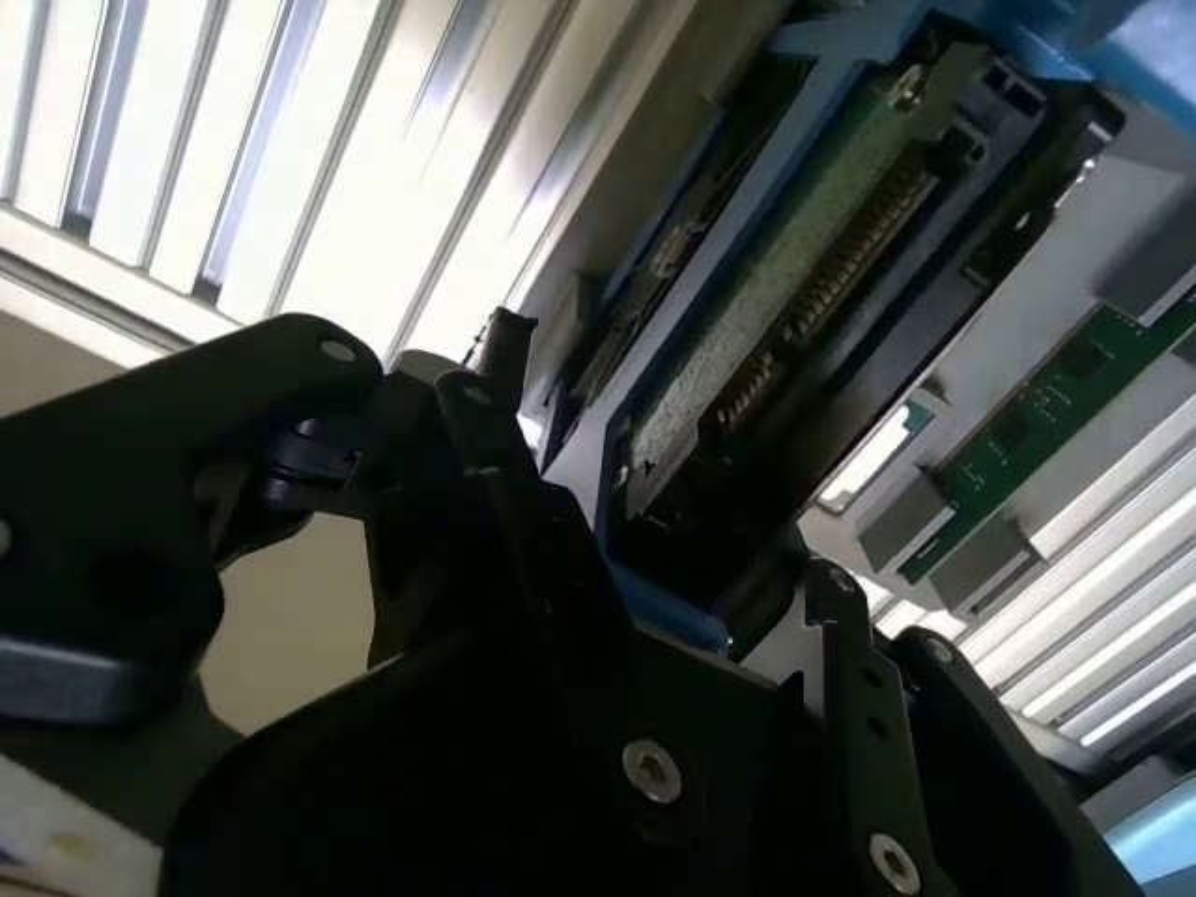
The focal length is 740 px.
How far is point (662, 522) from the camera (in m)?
0.095
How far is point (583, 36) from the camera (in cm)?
19.7
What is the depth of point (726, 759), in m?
0.079
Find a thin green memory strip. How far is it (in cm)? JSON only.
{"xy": [1110, 346], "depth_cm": 21.7}
